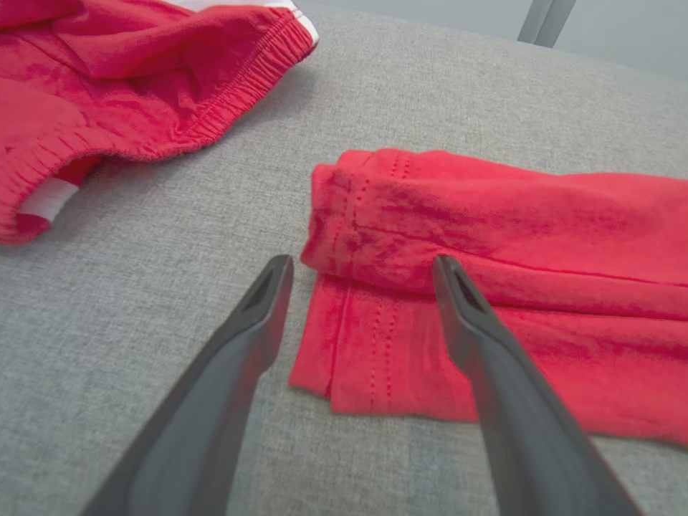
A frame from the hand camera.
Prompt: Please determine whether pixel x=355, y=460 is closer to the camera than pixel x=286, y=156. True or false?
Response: true

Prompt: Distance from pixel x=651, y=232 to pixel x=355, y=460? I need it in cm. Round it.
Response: 14 cm

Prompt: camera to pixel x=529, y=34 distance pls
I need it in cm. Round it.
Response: 59 cm

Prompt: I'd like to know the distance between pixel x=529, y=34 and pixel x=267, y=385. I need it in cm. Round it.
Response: 73 cm

